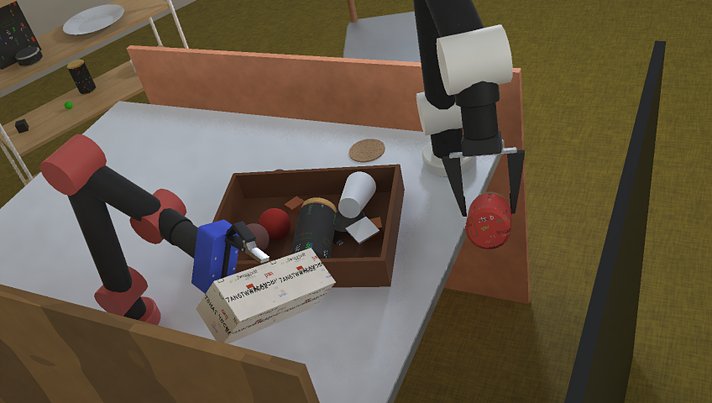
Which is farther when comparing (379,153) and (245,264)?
(379,153)

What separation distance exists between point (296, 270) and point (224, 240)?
13.3 centimetres

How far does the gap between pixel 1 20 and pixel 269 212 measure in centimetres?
150.8

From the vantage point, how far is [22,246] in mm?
1764

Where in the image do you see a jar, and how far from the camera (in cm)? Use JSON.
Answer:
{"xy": [316, 227], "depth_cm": 147.9}

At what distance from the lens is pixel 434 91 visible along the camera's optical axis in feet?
5.056

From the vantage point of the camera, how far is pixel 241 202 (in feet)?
5.653

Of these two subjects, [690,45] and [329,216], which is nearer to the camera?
[329,216]

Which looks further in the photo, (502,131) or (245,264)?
(502,131)

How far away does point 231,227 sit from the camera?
46.16 inches

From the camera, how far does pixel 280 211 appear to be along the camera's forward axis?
1.578 meters

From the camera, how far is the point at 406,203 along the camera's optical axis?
1625mm

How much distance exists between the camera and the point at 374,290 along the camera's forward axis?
144.3cm

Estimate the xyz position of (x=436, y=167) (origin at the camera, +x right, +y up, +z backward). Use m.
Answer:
(0.184, 0.078, -1.658)

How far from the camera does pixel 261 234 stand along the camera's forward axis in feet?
5.009

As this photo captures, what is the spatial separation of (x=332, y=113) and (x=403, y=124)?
8.58 inches

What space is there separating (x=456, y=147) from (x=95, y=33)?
160.9cm

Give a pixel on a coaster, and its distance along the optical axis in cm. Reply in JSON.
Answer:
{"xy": [367, 150], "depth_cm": 179.8}

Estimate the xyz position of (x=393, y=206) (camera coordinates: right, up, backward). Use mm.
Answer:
(78, -10, -1511)
